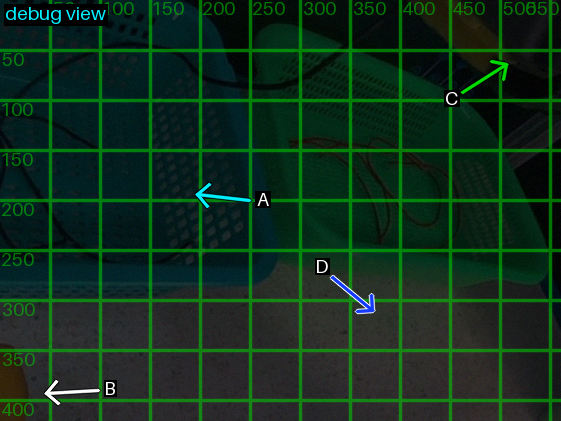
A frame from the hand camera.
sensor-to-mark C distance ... 0.231 m
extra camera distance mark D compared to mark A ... 0.128 m
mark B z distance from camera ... 0.378 m
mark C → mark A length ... 0.281 m
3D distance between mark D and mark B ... 0.318 m
